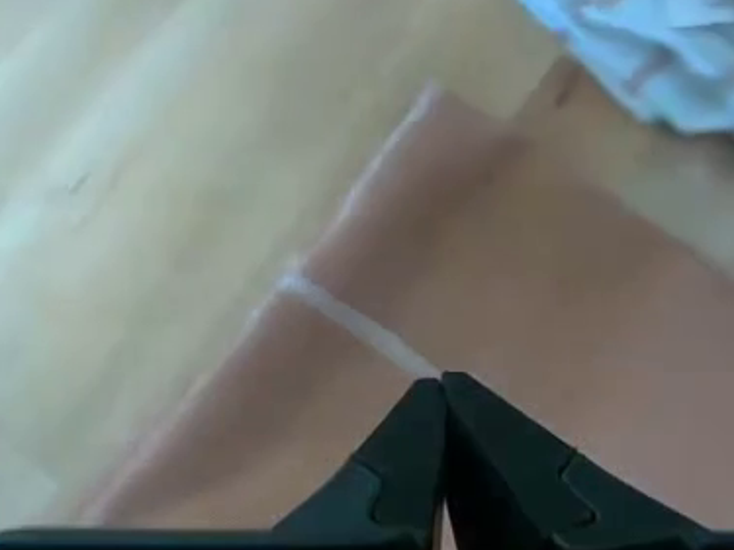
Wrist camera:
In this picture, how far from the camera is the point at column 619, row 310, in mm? ~215 mm
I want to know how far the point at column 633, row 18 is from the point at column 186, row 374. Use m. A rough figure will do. ~0.20 m
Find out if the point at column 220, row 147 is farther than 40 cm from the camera No
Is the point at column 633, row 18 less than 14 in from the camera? Yes
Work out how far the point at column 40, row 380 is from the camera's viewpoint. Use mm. ~232 mm
